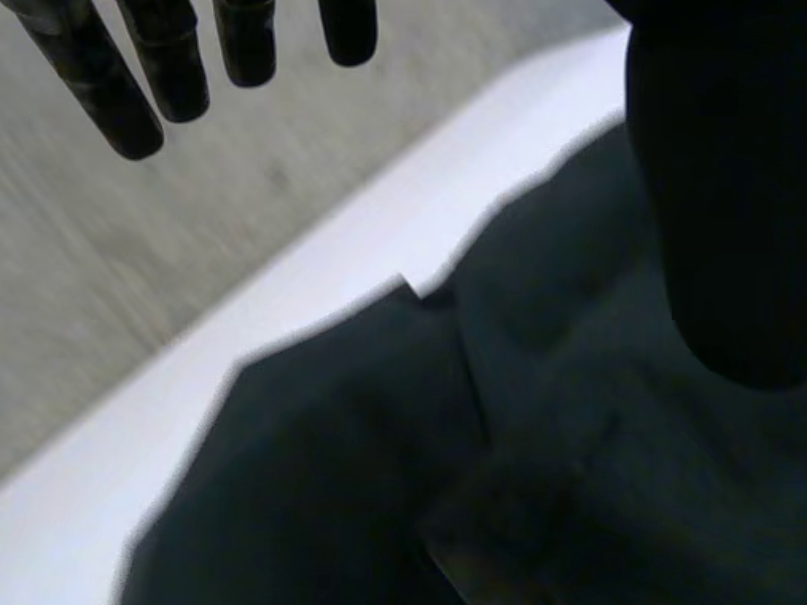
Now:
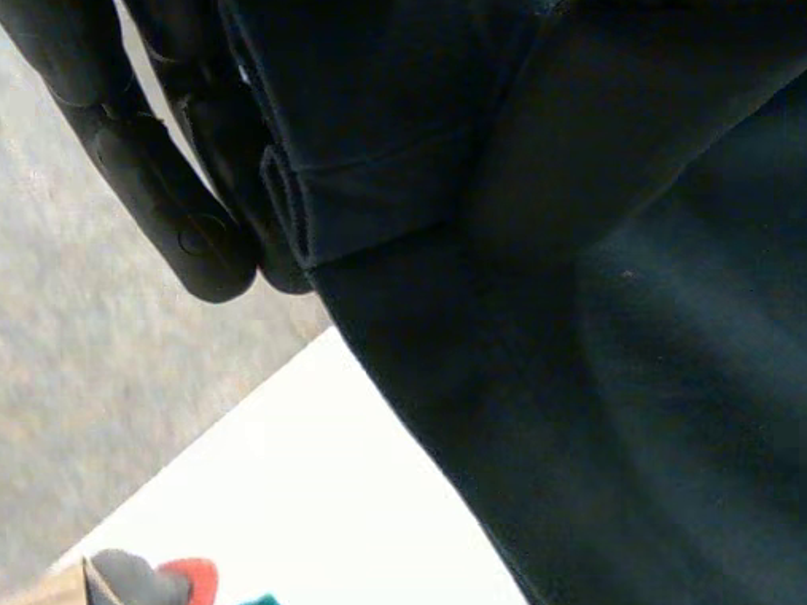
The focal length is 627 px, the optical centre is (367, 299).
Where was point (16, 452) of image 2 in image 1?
out of view
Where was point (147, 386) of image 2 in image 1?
out of view
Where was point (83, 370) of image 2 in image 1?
out of view
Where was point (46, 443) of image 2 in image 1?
out of view
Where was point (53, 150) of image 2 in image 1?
out of view
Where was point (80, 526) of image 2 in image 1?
out of view
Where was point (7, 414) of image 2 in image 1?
out of view
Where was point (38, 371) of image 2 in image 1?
out of view
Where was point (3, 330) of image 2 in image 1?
out of view
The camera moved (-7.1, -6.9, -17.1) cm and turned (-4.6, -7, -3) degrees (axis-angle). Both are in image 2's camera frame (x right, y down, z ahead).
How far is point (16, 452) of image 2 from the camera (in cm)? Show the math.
Match in image 1: out of view, so can't triangulate
Depth by eye ~ 66.5 cm
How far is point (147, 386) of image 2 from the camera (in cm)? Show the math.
Match in image 1: out of view, so can't triangulate
Depth by eye ~ 72.5 cm
